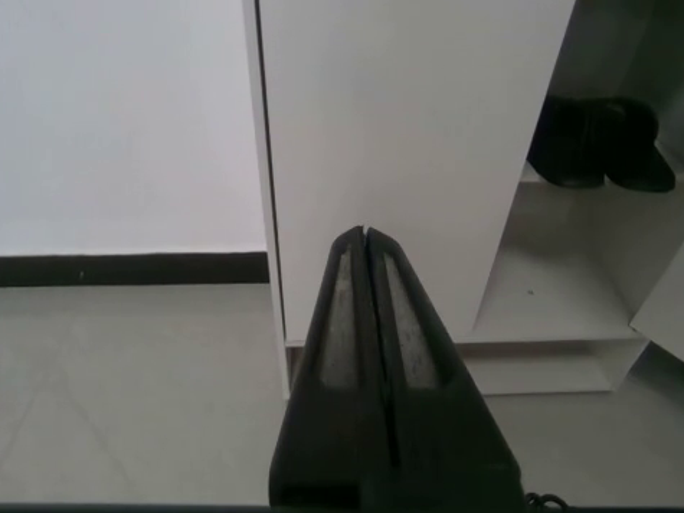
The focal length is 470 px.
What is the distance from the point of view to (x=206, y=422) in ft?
2.54

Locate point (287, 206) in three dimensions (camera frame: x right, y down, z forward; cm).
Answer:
(-6.3, -5.6, 52.7)

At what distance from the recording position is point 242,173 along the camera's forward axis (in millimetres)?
843

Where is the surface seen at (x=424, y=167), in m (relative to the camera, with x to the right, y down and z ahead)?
(0.087, -0.096, 0.511)

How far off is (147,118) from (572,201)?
80.5 centimetres

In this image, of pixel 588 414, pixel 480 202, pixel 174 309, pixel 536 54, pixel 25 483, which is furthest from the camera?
pixel 174 309

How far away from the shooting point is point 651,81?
28.37 inches

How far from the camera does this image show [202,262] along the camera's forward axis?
95.2cm

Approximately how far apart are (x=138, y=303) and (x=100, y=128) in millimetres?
355

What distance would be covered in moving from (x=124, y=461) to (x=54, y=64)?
63.0 cm

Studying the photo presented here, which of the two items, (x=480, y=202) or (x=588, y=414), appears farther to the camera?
(x=588, y=414)

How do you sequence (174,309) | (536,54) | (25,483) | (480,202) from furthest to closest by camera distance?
(174,309), (25,483), (480,202), (536,54)

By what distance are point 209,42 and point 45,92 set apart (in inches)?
11.10

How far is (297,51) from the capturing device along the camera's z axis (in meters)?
0.42

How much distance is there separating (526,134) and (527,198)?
19.25 inches

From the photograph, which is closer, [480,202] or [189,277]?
[480,202]

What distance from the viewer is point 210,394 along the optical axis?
0.81 metres

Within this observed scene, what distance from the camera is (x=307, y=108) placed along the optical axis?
0.46 meters

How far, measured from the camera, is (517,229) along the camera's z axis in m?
0.90

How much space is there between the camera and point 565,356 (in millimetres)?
861

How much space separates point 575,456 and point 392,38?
0.70m

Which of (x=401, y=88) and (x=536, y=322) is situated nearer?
(x=401, y=88)

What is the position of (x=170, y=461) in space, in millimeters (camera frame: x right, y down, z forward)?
(-273, 326, 725)
